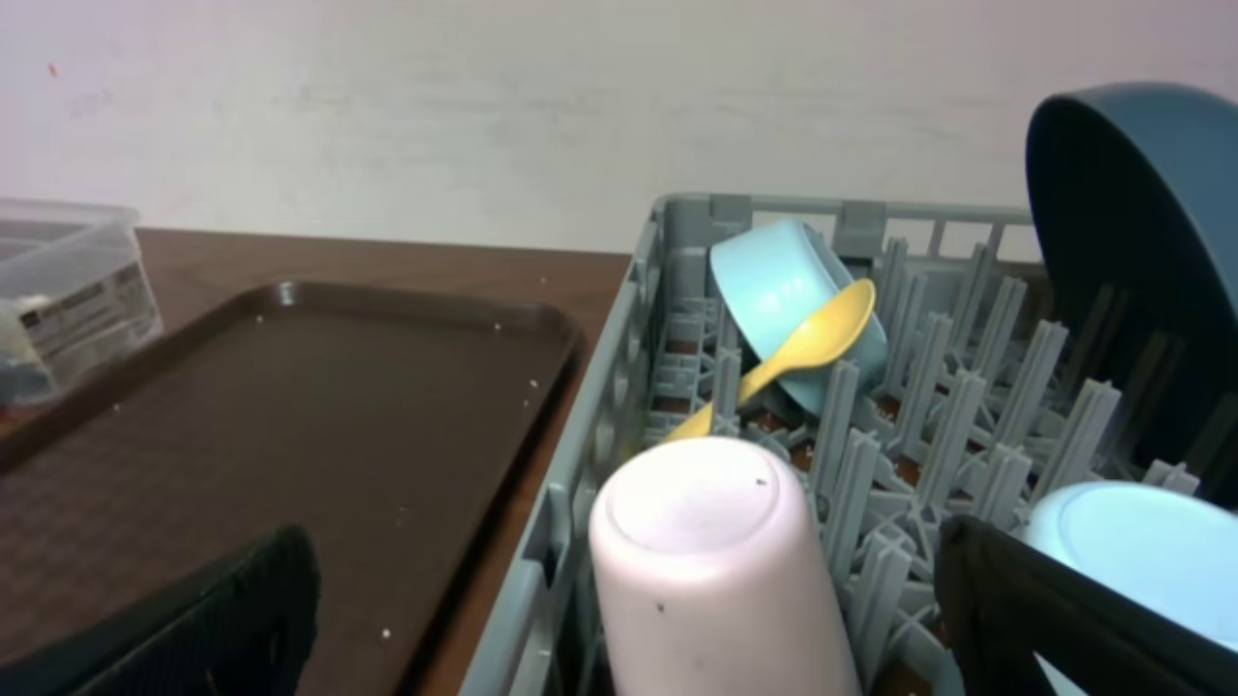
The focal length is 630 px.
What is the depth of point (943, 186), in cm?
55.2
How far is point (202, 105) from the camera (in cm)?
62.4
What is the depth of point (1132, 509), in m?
0.16
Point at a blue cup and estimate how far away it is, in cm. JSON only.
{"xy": [780, 273], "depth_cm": 32.1}
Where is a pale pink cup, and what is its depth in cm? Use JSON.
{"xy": [716, 590], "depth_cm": 14.0}
